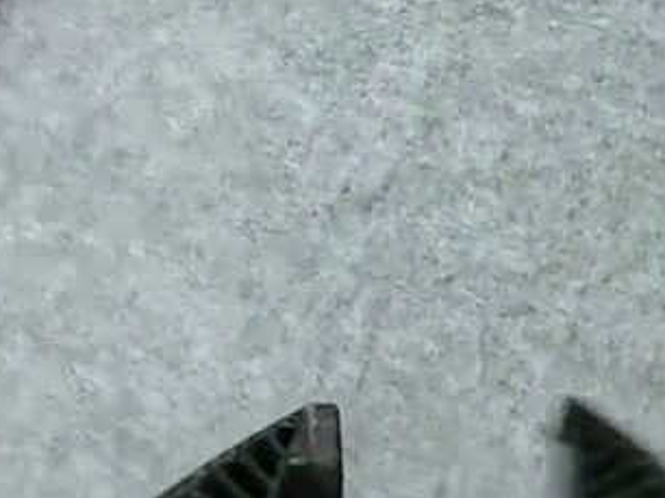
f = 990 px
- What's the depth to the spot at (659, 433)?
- about 28.7 cm
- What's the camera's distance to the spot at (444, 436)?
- about 29.6 cm
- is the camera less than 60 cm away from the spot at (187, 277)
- yes
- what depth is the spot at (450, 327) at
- about 31.1 cm
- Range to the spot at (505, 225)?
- about 32.4 cm
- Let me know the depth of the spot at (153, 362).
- about 32.0 cm
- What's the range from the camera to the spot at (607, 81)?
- about 34.2 cm
